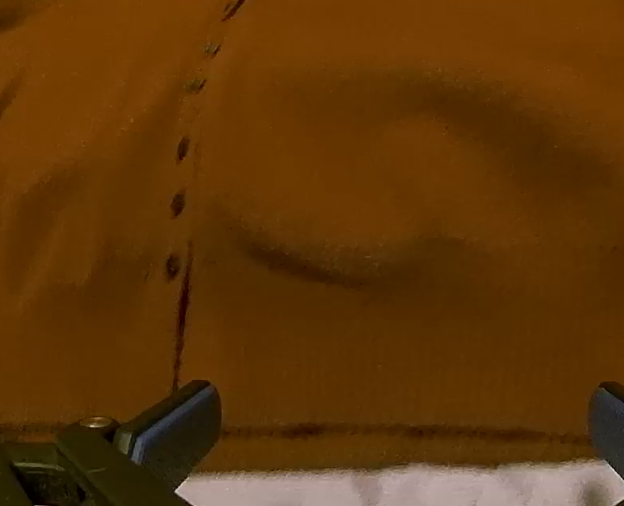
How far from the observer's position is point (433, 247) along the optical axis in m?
0.202

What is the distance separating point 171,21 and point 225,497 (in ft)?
0.928

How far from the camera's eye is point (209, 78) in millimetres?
289

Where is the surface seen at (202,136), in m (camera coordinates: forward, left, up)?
(0.264, 0.051, 0.053)

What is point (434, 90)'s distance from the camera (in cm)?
22.7

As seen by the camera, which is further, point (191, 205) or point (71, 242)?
point (71, 242)

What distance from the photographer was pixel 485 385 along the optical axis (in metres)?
0.187

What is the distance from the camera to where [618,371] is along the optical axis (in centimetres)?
17.2

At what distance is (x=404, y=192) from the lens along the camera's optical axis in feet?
0.705

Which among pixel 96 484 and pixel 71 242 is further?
pixel 71 242

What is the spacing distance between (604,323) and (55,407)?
8.98 inches

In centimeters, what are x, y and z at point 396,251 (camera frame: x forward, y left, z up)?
(20.5, -2.9, 0.0)

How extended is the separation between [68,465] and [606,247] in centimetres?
17.6

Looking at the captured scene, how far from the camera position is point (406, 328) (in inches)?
7.88

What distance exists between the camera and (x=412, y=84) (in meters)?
0.232

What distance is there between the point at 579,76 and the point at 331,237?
11.8 centimetres

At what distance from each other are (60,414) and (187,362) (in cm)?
7.2

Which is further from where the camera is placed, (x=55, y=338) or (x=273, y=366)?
(x=55, y=338)

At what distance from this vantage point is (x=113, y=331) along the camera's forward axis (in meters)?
0.246

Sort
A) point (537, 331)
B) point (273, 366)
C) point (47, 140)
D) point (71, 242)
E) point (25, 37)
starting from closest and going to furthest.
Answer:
1. point (537, 331)
2. point (273, 366)
3. point (71, 242)
4. point (47, 140)
5. point (25, 37)

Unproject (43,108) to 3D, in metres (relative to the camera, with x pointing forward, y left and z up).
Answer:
(0.358, 0.181, 0.094)

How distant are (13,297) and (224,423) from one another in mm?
148

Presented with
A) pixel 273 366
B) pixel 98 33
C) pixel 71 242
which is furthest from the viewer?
pixel 98 33
